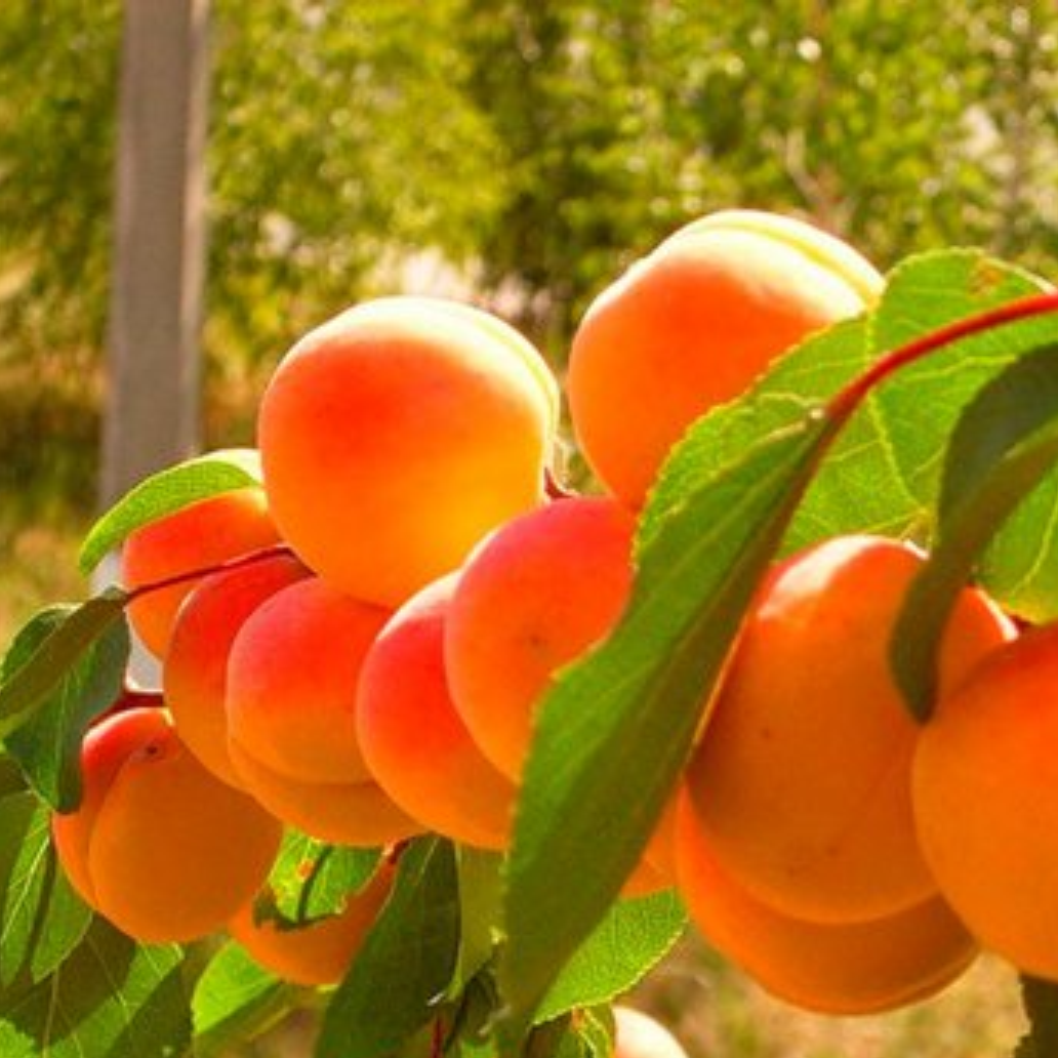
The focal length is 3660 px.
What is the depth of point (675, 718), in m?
0.42
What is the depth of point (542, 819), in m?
0.42
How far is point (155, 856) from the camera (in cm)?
57.1
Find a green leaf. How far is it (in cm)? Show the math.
Location: (641, 690)
Edges: (505, 998), (795, 401)
Size in the image = sqrt((795 - 505)^2 + (998 - 401)^2) = 664 px
Real size: about 7.6 cm
Depth = focal length * real size / size in the image = 3660 * 7.6 / 664 = 41.9 cm
